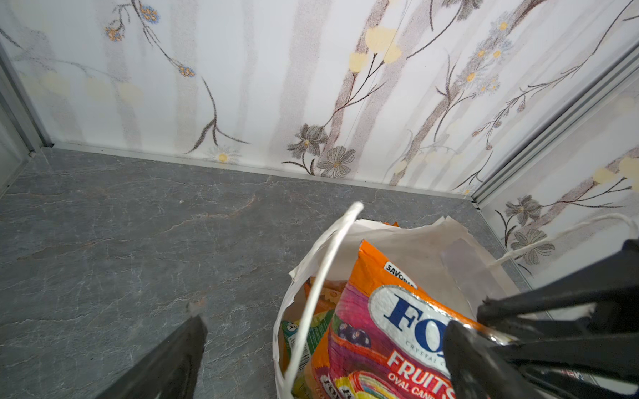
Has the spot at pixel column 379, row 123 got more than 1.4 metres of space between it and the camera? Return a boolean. false
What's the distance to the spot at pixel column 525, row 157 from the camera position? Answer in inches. 29.2
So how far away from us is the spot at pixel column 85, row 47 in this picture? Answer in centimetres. 36.8
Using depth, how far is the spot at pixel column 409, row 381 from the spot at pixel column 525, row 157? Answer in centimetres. 87.2
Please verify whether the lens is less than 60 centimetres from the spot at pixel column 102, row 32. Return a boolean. true
